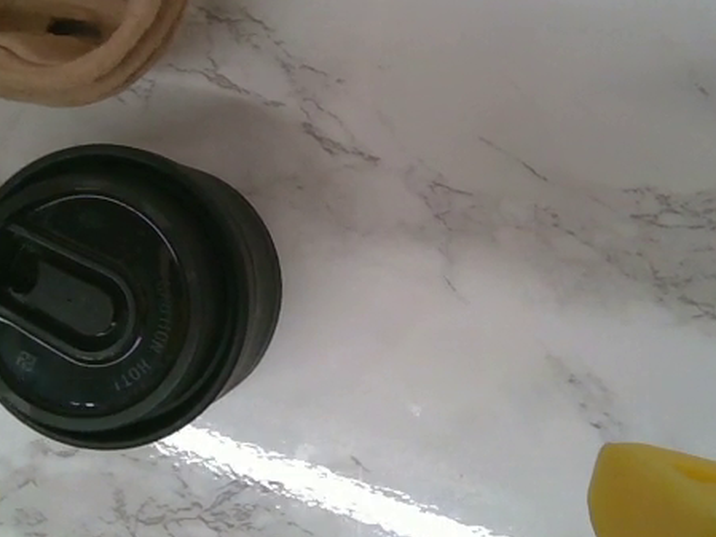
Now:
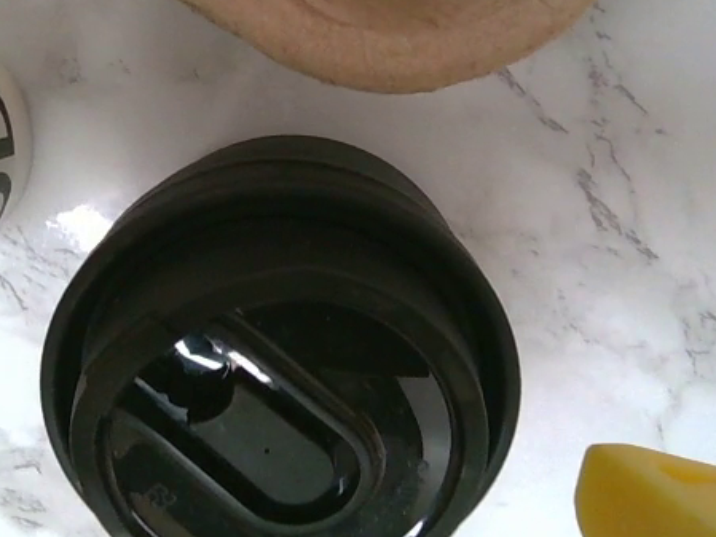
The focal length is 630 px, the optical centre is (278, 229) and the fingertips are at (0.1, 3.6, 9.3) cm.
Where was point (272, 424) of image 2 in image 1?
[67, 281]
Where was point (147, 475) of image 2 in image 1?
[14, 346]
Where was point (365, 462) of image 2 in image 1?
[127, 289]
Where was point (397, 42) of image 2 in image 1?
[77, 61]
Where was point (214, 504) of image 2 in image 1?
[55, 352]
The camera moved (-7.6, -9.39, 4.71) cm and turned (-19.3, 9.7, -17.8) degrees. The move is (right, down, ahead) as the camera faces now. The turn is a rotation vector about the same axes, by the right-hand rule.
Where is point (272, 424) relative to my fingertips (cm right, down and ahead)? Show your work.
Same point in image 1: (67, 281)
Lens distortion: small
With the camera's turn undone = (67, 281) rotated by (19.3, -9.7, 17.8) degrees = (-45, -32)
Disparity in y = -32 - 424 = -456 px
Pixels from centre = -32 - 229 = -261 px
Depth = (focal length * move down - pixels from centre * move ahead) / disparity = (630 * (-9.39) - (-261) * 4.71) / (-456) = (-5915.7 - (-1229.31)) / (-456) = -4686.39 / (-456) = 10.3 cm
Right of the camera = (x - centre x) * depth / focal length = (272 - 278) * 10.3 / 630 = -0.1 cm
Down from the camera = (y - centre y) * depth / focal length = (424 - 229) * 10.3 / 630 = 3.2 cm
From the fingertips = (right, down, depth) - fingertips = (-0.1, 3.2, 10.3) - (0.1, 3.6, 9.3) = (-0.2, -0.4, 1.0) cm
Is that point where the fingertips would close? maybe
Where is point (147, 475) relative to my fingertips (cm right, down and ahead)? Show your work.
Same point in image 1: (14, 346)
Lens distortion: small
With the camera's turn undone = (14, 346) rotated by (19.3, -9.7, 17.8) degrees = (-119, 21)
Disparity in y = 21 - 475 = -454 px
Pixels from centre = 21 - 229 = -208 px
Depth = (focal length * move down - pixels from centre * move ahead) / disparity = (630 * (-9.39) - (-208) * 4.71) / (-454) = (-5915.7 - (-979.68)) / (-454) = -4936.02 / (-454) = 10.9 cm
Right of the camera = (x - centre x) * depth / focal length = (147 - 278) * 10.9 / 630 = -2.3 cm
Down from the camera = (y - centre y) * depth / focal length = (475 - 229) * 10.9 / 630 = 4.3 cm
From the fingertips = (right, down, depth) - fingertips = (-2.3, 4.3, 10.9) - (0.1, 3.6, 9.3) = (-2.4, 0.7, 1.6) cm
Is that point where the fingertips would close? maybe
